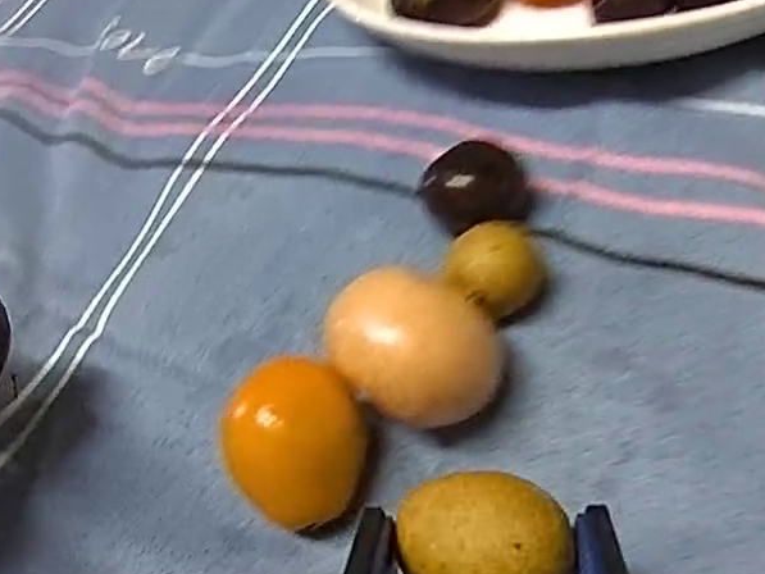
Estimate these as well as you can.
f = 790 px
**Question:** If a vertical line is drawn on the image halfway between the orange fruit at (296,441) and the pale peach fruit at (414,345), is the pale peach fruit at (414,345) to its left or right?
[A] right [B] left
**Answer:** A

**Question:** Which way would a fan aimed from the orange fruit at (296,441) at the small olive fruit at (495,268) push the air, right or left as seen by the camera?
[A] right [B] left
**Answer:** A

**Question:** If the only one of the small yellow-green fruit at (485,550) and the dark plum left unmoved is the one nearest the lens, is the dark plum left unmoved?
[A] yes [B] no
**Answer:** B

